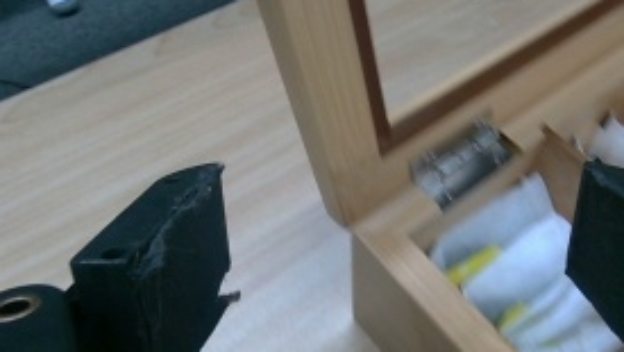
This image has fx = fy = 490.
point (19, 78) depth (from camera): 1329 millimetres
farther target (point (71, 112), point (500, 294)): point (71, 112)
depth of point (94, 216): 252 millimetres
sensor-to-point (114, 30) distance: 1420 millimetres
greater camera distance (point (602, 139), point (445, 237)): point (602, 139)
